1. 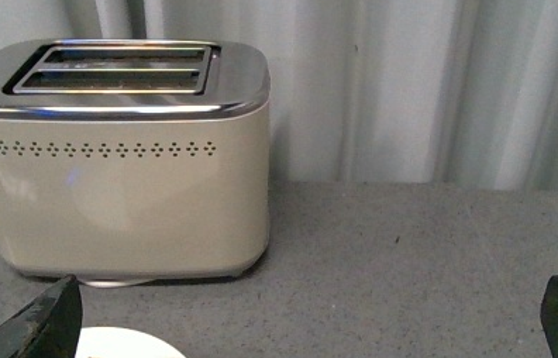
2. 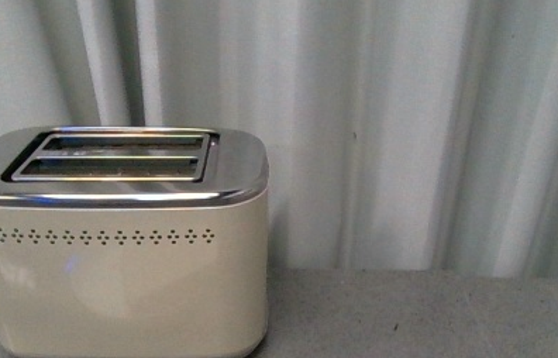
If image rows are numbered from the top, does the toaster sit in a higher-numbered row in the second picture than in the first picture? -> Yes.
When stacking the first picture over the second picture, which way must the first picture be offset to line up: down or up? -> Down.
